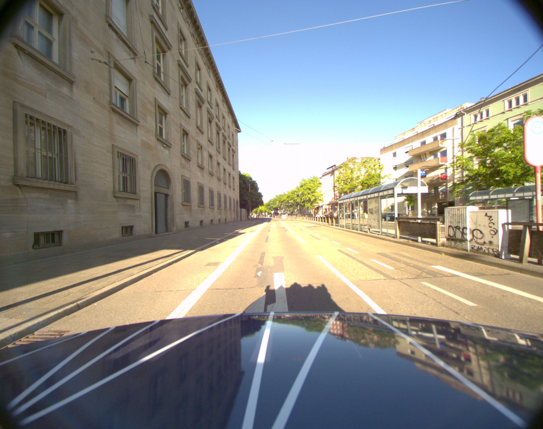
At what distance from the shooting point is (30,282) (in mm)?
4553

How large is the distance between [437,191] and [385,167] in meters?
11.8

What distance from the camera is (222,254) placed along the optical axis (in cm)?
831

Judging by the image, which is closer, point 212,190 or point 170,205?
point 170,205

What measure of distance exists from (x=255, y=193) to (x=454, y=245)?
55.7 metres

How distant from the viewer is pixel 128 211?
9776 millimetres

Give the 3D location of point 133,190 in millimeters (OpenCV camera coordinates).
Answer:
(-7406, -1397, 10156)

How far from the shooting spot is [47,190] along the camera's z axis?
6.23 metres

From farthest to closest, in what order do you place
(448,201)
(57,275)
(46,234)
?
(448,201)
(46,234)
(57,275)

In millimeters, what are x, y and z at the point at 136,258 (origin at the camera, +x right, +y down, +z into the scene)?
(-5068, 1568, 7104)

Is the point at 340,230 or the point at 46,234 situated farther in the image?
the point at 340,230

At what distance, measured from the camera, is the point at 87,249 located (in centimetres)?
759

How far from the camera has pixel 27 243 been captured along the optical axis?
18.9 ft

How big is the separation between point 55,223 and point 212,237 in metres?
7.98

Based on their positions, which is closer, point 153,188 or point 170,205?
point 153,188

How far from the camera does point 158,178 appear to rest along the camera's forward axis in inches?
502

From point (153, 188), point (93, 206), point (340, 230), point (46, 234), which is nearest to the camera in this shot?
point (46, 234)

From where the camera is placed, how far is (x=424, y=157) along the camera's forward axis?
3191cm

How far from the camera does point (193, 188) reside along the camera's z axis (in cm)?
1789

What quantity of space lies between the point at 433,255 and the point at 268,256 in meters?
5.85

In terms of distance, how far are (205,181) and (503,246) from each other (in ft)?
70.2

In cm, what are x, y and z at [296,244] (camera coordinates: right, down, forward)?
(132, 149, 1033)

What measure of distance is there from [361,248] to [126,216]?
1149 cm
